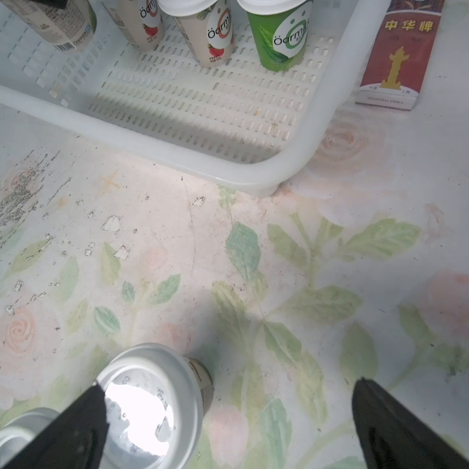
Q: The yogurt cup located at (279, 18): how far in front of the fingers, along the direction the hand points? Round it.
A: Looking down the gripper's axis, the fingertips are behind the yogurt cup located at (279, 18) by 8 inches.
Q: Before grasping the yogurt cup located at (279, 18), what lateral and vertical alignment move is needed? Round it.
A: The horizontal and vertical correction to target the yogurt cup located at (279, 18) is 2 inches right and 6 inches up.
